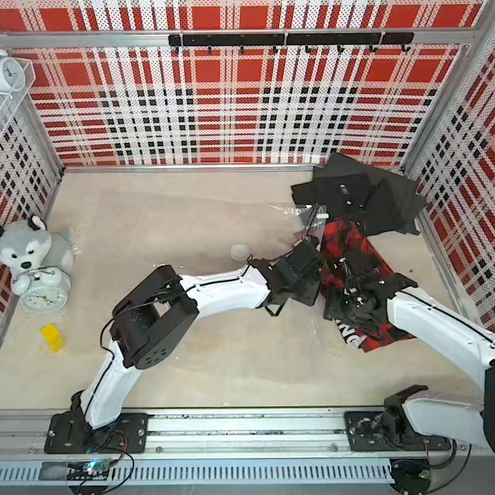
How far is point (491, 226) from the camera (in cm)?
90.8
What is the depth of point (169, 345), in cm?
51.4
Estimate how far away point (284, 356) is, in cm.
85.3
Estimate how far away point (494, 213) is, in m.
0.894
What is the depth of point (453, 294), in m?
0.971
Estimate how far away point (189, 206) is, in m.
1.140
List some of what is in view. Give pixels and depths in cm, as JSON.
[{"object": "aluminium mounting rail", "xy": [268, 431], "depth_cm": 76.1}]
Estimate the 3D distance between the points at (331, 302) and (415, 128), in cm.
68.9
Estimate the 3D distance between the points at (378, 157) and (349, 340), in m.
0.667
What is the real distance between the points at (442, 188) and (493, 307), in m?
0.356
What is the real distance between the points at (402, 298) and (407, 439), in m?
0.299
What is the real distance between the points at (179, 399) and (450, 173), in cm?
94.7
